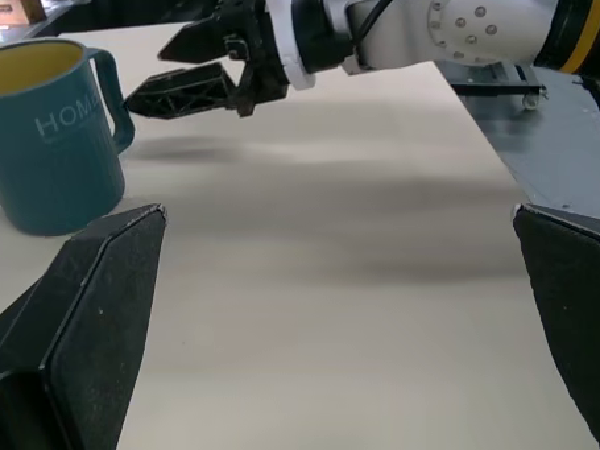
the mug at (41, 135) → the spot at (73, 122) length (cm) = 1.8
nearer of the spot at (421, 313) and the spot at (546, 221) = spot at (546, 221)
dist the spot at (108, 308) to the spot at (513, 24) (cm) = 27.4
